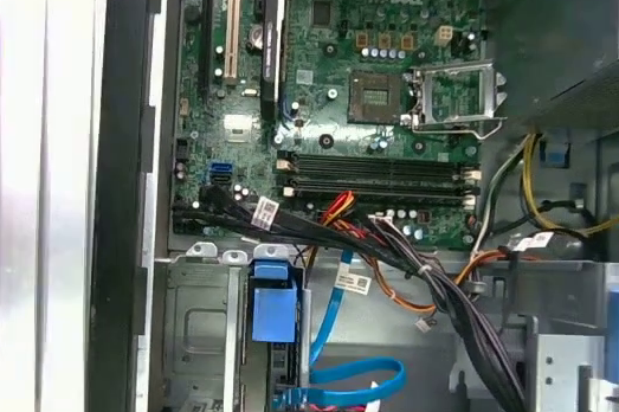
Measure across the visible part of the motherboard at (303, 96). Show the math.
Real size ≈ 24.6 cm
Opposite edges: (179, 88), (494, 109)
Apparent size = √((494 − 179)² + (109 − 88)²) = 316 px
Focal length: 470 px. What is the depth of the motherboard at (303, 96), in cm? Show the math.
Distance from the camera = focal length × real size ÷ apparent size = 470 × 24.6 ÷ 316 = 36.6 cm
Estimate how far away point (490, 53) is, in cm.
38.0
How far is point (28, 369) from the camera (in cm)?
38.4
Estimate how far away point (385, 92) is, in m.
0.38
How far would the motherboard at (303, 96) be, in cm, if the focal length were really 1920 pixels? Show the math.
Distance from the camera = focal length × real size ÷ apparent size = 1920 × 24.6 ÷ 316 = 149.5 cm
